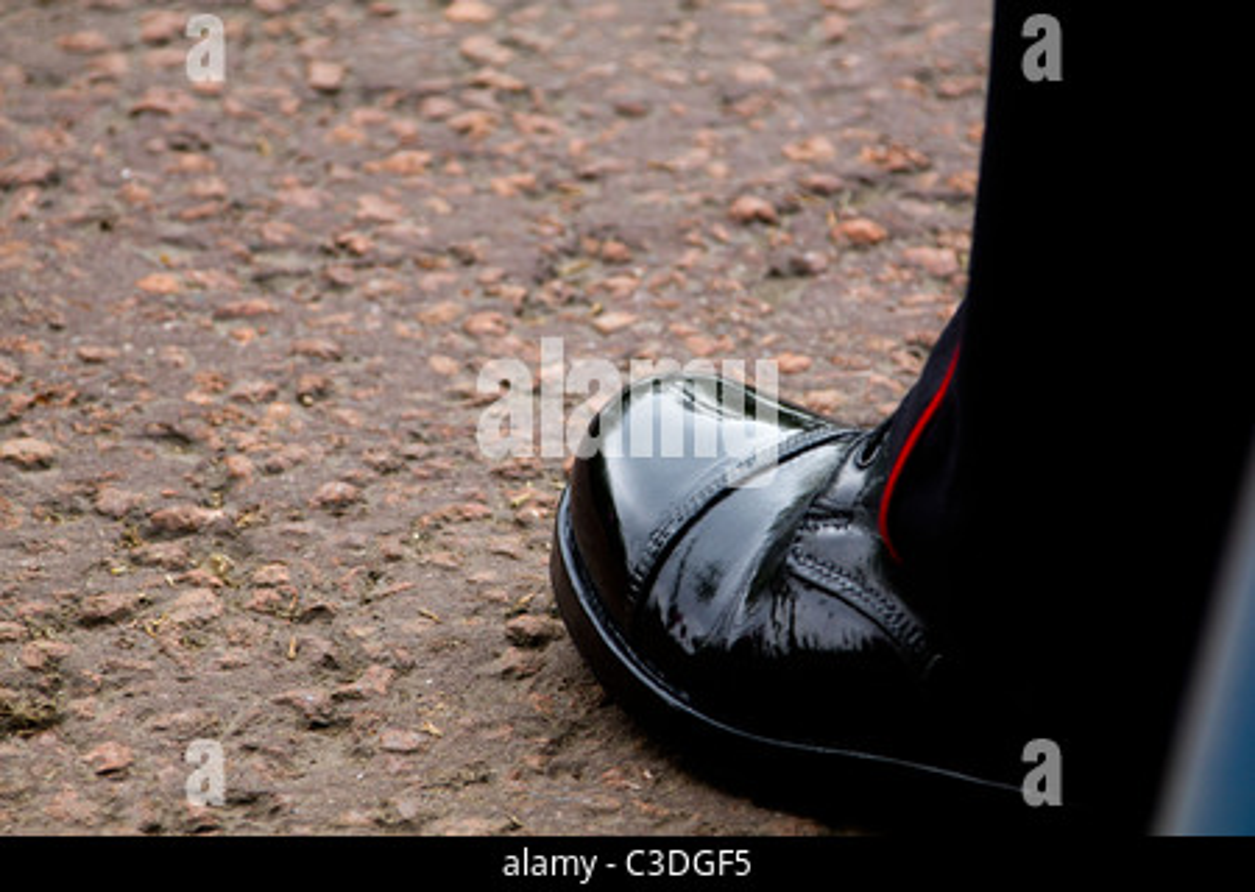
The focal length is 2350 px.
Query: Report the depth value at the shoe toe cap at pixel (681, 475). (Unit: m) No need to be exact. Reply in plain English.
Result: The camera sees the shoe toe cap at pixel (681, 475) at a depth of 0.79 m.
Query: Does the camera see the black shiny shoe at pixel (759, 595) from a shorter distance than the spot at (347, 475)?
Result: Yes.
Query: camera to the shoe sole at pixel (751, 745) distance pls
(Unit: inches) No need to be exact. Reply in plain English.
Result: The range from the camera to the shoe sole at pixel (751, 745) is 29 in.
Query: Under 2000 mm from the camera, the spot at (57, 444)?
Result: Yes.
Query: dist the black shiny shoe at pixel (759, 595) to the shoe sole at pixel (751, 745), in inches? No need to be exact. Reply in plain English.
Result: The direct distance between the black shiny shoe at pixel (759, 595) and the shoe sole at pixel (751, 745) works out to 2 in.
